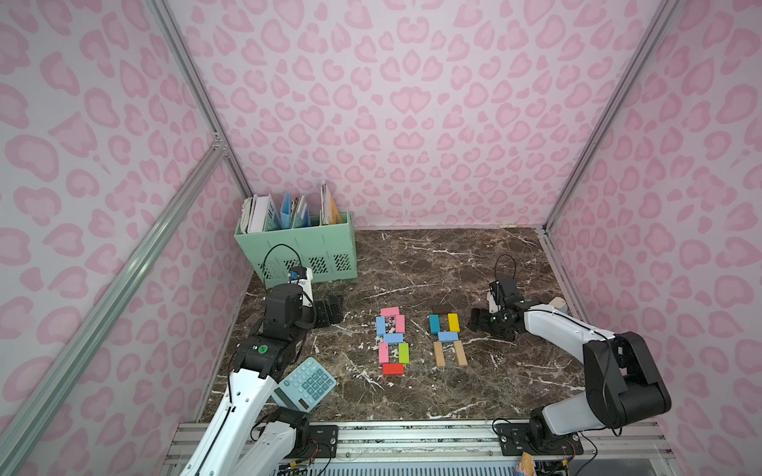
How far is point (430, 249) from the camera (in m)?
1.165
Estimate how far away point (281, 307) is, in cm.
53.5
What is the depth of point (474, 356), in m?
0.894
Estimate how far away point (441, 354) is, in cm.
88.6
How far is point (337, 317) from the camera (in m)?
0.682
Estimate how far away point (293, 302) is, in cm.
55.9
